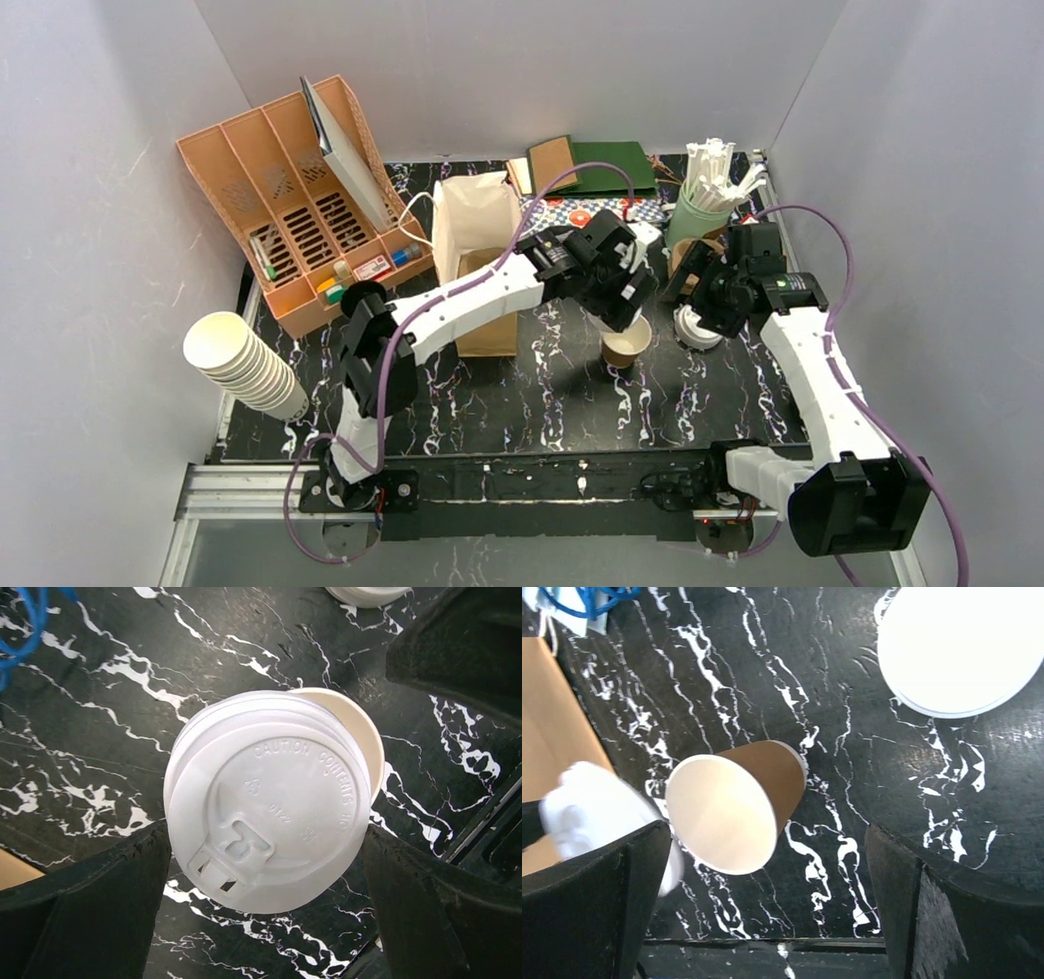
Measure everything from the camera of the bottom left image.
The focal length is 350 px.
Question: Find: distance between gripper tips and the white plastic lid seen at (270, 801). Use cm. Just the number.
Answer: 2.4

